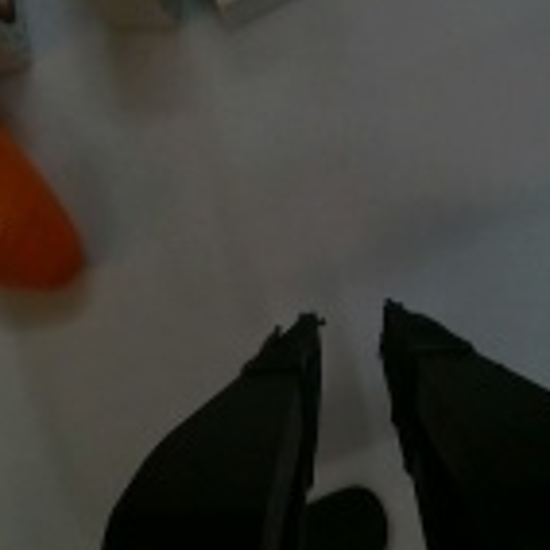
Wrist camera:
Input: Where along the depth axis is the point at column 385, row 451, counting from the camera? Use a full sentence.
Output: In this image, the depth of the point at column 385, row 451 is roughly 193 millimetres.
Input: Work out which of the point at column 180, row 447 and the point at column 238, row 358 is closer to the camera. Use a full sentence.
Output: Of the two, the point at column 180, row 447 and the point at column 238, row 358, the one nearest the camera is the point at column 180, row 447.
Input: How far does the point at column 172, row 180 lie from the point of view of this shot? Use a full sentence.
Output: The point at column 172, row 180 sits 193 millimetres from the camera.
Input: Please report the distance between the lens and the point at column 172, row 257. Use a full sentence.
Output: From the lens, the point at column 172, row 257 is about 194 millimetres away.
